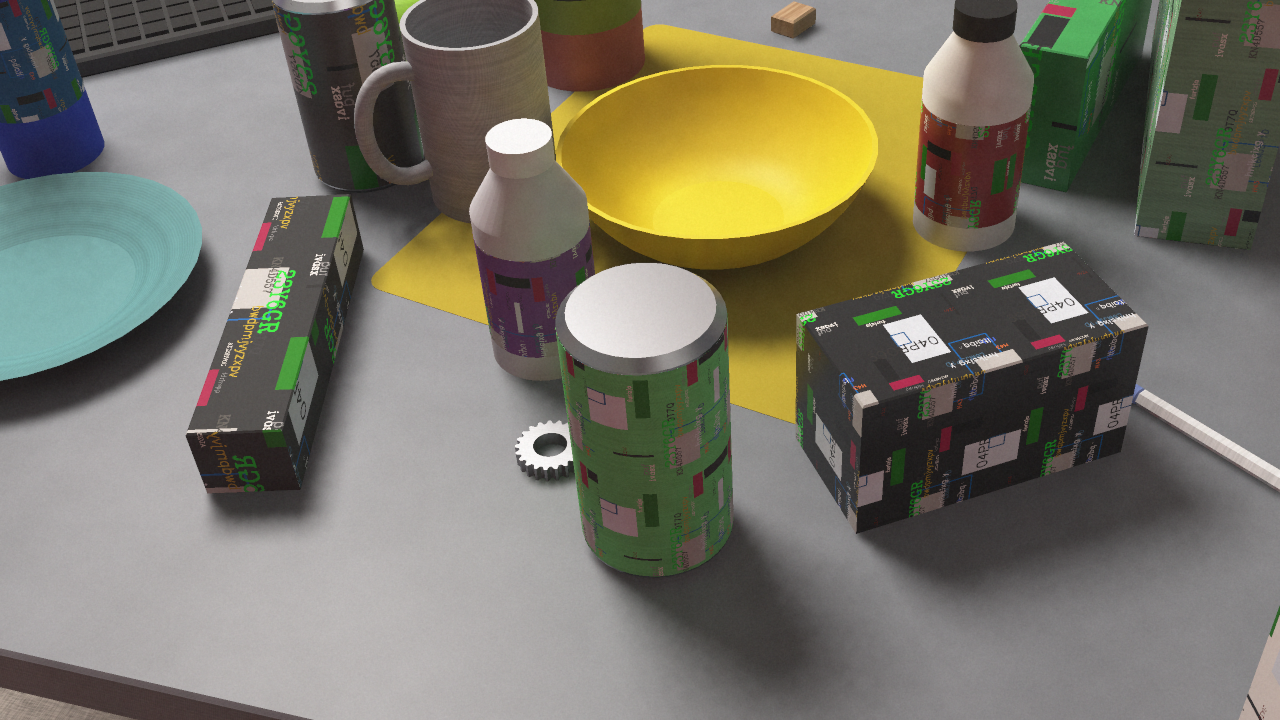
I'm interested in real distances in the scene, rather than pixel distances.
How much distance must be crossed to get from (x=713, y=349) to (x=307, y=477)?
0.230m

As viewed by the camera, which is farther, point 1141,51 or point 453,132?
point 1141,51

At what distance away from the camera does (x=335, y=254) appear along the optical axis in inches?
28.60

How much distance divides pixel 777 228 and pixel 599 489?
190 millimetres

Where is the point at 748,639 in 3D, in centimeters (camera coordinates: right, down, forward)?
(4.4, 11.2, 56.7)

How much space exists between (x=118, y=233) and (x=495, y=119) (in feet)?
0.764

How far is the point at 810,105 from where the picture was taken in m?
0.798

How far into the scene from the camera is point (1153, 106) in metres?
0.764

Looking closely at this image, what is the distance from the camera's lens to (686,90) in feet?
2.683

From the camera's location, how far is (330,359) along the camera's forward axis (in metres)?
0.708

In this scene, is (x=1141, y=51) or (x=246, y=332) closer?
(x=246, y=332)

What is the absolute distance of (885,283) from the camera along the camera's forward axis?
0.735 metres

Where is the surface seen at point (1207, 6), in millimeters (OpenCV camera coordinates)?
(266, -166, 662)

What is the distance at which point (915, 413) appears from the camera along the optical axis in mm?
569

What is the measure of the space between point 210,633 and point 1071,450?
37.7 centimetres

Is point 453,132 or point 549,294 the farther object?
point 453,132

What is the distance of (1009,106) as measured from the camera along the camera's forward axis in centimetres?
69.7
